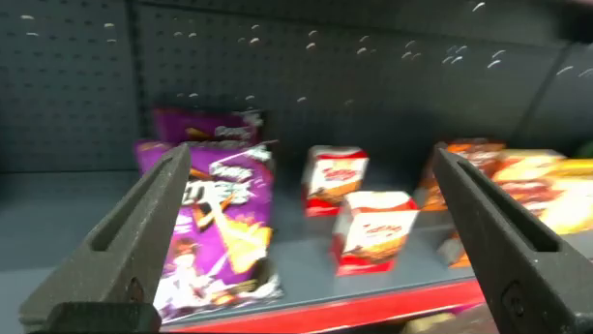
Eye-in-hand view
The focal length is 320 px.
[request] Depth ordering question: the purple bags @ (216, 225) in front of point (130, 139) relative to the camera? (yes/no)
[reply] Yes
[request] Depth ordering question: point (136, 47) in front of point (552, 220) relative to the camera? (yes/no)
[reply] Yes
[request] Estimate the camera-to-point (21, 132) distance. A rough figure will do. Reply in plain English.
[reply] Depth: 50 cm.
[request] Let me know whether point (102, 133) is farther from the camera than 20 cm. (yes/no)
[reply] Yes
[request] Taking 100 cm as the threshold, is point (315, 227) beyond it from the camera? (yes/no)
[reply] No
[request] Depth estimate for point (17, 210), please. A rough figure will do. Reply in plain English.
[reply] I'd say 53 cm.
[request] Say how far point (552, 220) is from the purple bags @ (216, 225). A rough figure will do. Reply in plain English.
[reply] Straight line: 68 cm.
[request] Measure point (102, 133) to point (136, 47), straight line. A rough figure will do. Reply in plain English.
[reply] Best guess: 16 cm.
